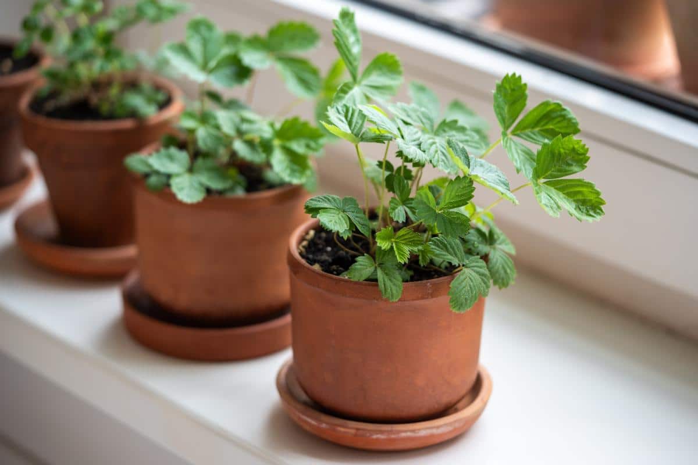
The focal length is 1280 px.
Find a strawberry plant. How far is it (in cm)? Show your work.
Position in the image: (445, 199)
Edge pixels: (309, 199), (602, 199)
Span in the image = 602 - 309 = 293 px
Real span ≈ 17.8 cm
Depth = focal length · real span / span in the image = 1280 · 17.8 / 293 = 77.8 cm
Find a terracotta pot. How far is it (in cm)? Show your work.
Position in the image: (380, 343)
Edge pixels: (292, 310), (473, 381)
Span in the image = √((473 - 292)² + (381 - 310)²) = 194 px
Real span ≈ 12.4 cm
Depth = focal length · real span / span in the image = 1280 · 12.4 / 194 = 81.8 cm
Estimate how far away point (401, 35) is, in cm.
105.9
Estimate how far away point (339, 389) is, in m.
0.825
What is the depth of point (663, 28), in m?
1.000
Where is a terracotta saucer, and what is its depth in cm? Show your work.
Position in the image: (381, 430)
Edge pixels: (287, 412), (473, 422)
Span in the image = √((473 - 287)² + (422 - 412)²) = 186 px
Real span ≈ 12.1 cm
Depth = focal length · real span / span in the image = 1280 · 12.1 / 186 = 83.3 cm
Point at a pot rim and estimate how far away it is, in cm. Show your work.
Position in the image: (357, 285)
Edge pixels: (287, 257), (447, 293)
Span in the image = √((447 - 287)² + (293 - 257)²) = 164 px
Real span ≈ 10.0 cm
Depth = focal length · real span / span in the image = 1280 · 10.0 / 164 = 78.0 cm
